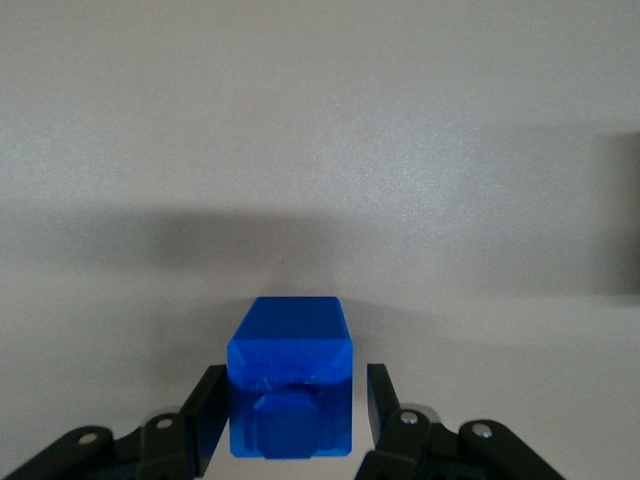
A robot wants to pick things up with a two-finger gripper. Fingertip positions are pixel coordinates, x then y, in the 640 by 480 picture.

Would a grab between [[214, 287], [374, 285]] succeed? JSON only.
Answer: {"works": false, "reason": "misses"}

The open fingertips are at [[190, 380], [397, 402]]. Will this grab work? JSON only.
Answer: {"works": true}

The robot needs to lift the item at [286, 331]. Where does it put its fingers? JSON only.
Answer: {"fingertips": [[216, 377], [372, 375]]}

